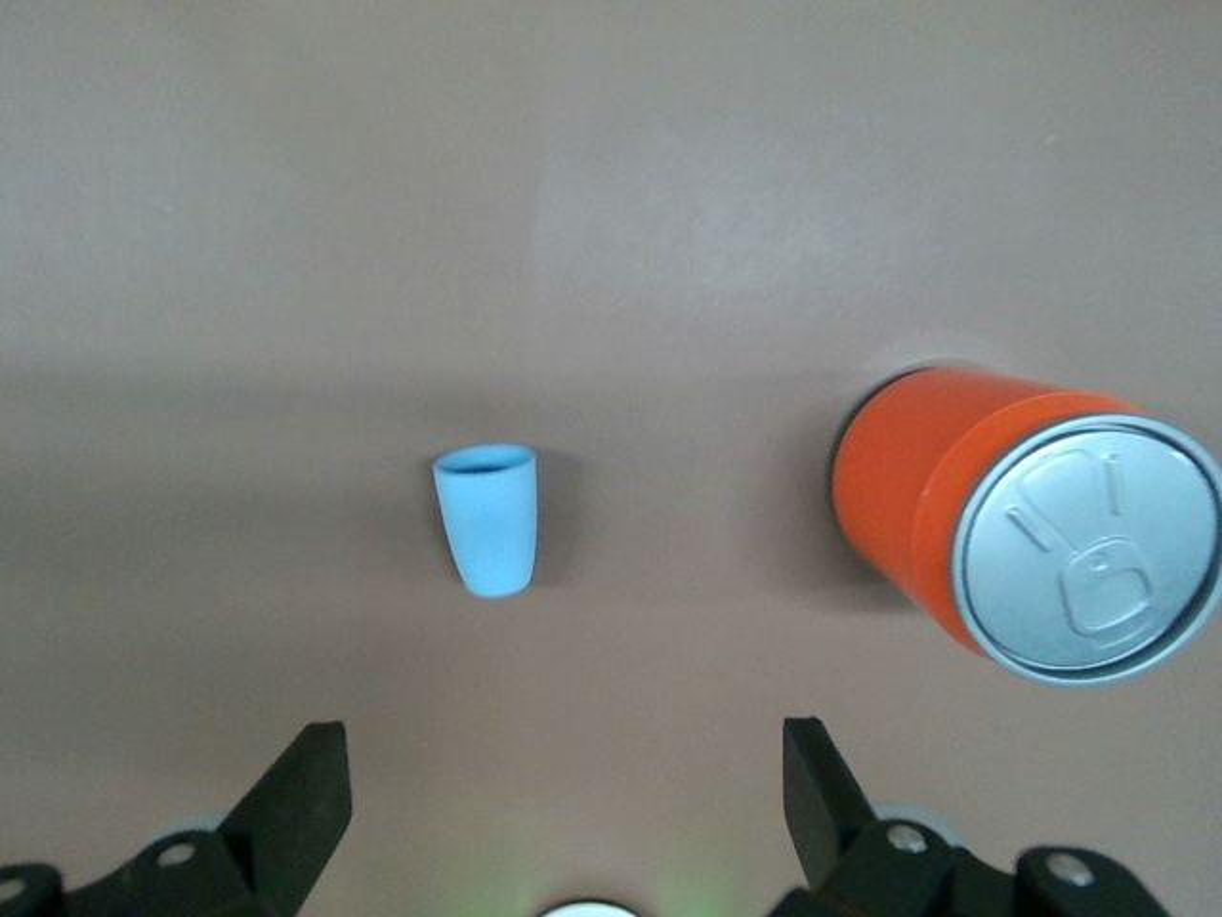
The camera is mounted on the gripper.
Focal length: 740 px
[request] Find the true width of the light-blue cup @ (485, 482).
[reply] About 73 mm
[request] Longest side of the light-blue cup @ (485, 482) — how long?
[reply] About 123 mm
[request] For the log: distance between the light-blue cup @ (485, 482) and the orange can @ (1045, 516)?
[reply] About 370 mm
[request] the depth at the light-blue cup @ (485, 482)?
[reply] About 552 mm
